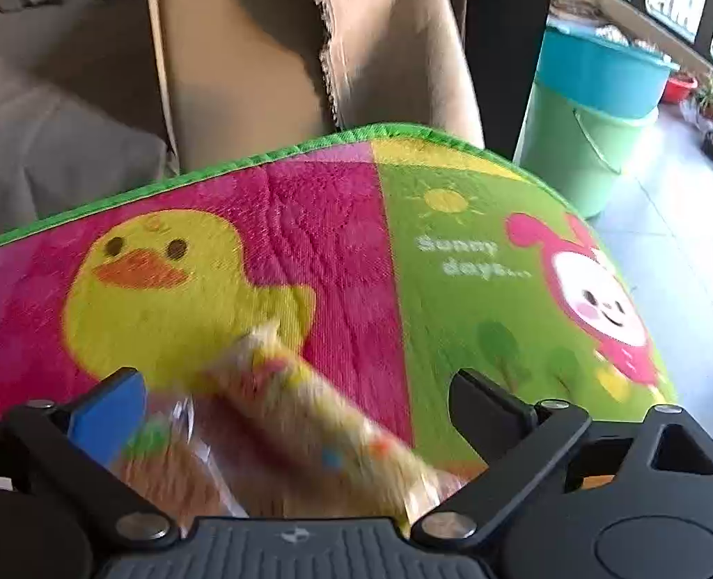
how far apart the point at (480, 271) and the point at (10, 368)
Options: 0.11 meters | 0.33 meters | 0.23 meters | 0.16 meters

0.23 meters

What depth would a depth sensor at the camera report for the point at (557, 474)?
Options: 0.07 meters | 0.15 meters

0.07 meters

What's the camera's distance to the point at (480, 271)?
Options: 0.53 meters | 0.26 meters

0.26 meters

